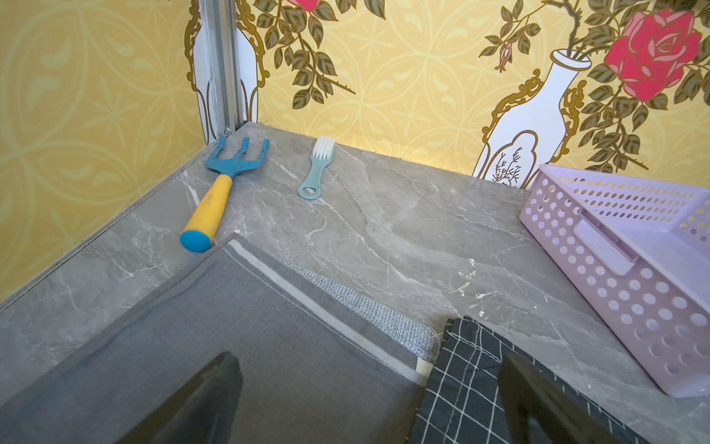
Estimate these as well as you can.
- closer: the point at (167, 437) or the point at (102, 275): the point at (167, 437)
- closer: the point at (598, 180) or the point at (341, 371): the point at (341, 371)
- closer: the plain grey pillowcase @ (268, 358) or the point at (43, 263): the plain grey pillowcase @ (268, 358)
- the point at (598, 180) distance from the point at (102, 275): 59.9 cm
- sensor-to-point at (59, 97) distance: 25.3 cm
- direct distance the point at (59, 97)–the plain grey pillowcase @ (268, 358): 28.8 cm
